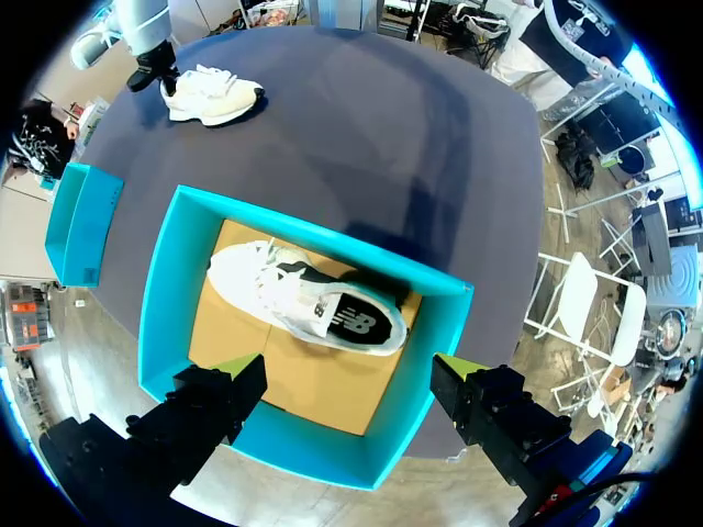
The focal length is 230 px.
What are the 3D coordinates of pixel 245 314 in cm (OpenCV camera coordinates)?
(-17.0, 7.5, 34.8)

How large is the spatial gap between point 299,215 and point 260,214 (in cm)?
14.4

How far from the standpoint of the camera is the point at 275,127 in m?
0.374

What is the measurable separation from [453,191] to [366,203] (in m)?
0.162

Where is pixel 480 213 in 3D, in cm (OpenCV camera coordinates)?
(24.0, -10.2, 37.0)

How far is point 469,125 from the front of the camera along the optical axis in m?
0.383

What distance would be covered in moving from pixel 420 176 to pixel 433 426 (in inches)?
18.14

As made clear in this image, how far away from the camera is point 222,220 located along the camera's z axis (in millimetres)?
350

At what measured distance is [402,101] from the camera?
15.05 inches

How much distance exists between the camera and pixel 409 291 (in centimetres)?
35.4

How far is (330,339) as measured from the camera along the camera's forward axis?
10.20 inches

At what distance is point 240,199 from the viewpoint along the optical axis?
1.194ft

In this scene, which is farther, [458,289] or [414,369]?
[414,369]

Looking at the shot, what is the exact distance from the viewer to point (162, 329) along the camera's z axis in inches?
10.00

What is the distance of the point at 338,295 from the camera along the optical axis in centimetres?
25.5

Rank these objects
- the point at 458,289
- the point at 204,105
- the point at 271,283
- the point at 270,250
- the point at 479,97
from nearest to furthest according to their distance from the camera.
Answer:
the point at 458,289
the point at 271,283
the point at 270,250
the point at 204,105
the point at 479,97

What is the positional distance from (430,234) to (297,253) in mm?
214

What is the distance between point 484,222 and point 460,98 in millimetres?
315

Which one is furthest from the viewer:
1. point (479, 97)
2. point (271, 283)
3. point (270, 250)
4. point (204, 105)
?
point (479, 97)

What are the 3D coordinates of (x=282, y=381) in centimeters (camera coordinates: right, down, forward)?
(-11.1, 18.7, 34.2)

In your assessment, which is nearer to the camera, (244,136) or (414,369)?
(414,369)

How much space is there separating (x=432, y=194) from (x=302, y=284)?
0.268 meters

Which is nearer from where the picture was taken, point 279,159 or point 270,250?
point 270,250
